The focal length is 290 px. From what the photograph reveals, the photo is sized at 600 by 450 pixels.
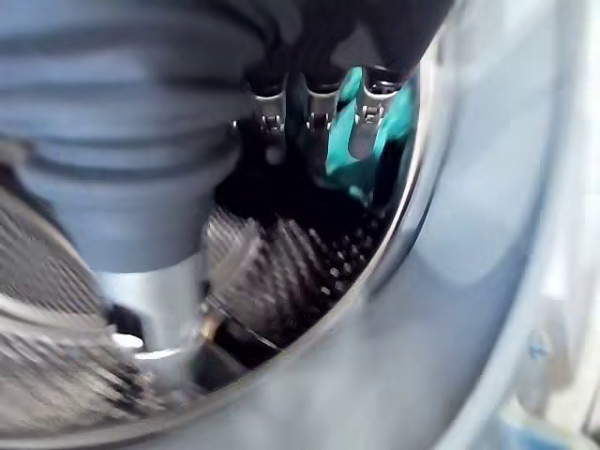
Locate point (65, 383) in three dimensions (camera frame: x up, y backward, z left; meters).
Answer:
(-0.048, -0.097, 0.072)

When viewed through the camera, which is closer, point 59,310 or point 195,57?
point 195,57

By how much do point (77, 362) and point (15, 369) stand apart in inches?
1.08

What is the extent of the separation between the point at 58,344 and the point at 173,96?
13.2cm

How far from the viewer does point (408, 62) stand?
0.072m

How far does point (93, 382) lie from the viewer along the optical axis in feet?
0.298

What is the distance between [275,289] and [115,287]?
0.102 metres

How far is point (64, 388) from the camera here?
0.096 meters

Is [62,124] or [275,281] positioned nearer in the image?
[62,124]

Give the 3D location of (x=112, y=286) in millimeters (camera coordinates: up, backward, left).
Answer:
(-8, -47, 28)

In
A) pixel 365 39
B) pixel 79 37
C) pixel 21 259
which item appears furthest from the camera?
pixel 21 259

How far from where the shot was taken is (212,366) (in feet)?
0.234

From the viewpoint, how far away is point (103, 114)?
0.104 feet

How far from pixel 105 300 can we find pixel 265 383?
1.97 inches

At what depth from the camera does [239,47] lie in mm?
39

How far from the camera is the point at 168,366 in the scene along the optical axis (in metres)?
0.063

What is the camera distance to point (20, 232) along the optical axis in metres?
0.121

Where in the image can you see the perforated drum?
(273, 273)
